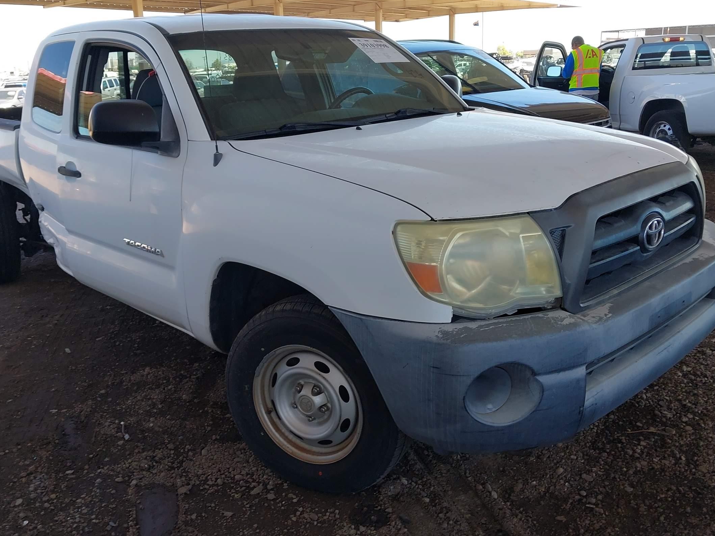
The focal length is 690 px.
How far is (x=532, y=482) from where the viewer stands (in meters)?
2.76

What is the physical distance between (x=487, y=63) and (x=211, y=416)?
20.9ft

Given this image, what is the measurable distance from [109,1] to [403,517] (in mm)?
25950

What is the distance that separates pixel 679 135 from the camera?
9.43 meters

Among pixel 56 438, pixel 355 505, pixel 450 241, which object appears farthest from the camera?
pixel 56 438

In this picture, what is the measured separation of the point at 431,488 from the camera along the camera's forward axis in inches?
108

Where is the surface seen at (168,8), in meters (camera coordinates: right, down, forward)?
(-7.80, -10.73, 28.08)

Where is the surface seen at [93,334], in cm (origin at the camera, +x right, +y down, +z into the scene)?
(-173, 43, 446)

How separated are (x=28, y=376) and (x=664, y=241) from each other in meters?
3.35

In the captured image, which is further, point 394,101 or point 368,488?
point 394,101

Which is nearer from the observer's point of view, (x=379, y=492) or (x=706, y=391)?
(x=379, y=492)

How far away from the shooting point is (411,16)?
126 ft

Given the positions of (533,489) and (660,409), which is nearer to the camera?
(533,489)

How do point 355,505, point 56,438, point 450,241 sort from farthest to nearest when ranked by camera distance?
point 56,438 > point 355,505 > point 450,241

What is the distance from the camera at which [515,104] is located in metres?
6.97

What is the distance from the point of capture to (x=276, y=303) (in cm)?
260

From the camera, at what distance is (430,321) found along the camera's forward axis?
2.12m

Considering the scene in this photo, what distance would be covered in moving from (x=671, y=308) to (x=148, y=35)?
2569 millimetres

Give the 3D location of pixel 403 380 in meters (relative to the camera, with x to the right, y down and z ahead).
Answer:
(0.14, 0.35, 2.16)

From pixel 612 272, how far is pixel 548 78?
28.4ft

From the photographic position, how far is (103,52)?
3680 mm

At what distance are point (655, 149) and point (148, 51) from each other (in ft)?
7.55

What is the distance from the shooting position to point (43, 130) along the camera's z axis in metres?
3.98
